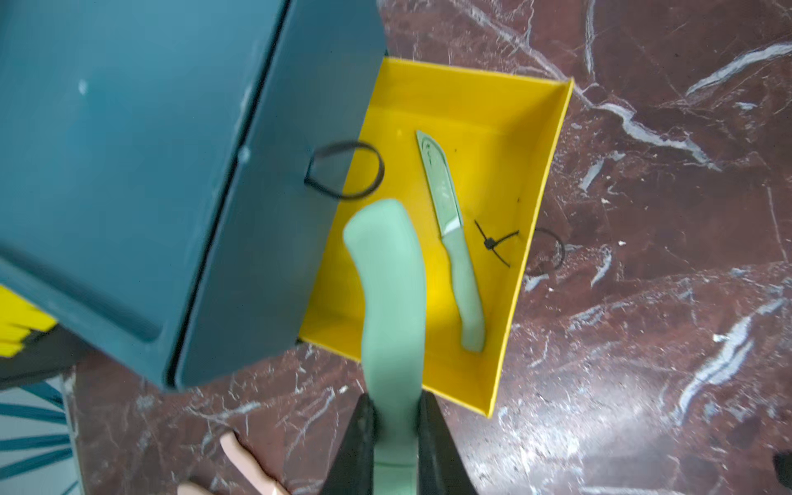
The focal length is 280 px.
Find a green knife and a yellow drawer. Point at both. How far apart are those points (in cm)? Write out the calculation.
Green knife: at (435, 162), depth ~ 22.6 cm
Yellow drawer: at (493, 117), depth ~ 20.9 cm
Offset in the image plane ~ 4.9 cm
Depth offset = 22.6 - 20.9 = 1.7 cm
Straight-line distance = sqrt(offset in the image plane**2 + depth offset**2) = sqrt(4.9**2 + 1.7**2) = 5.2 cm
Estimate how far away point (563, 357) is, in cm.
26.2
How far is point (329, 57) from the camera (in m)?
0.126
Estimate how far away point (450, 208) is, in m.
0.219
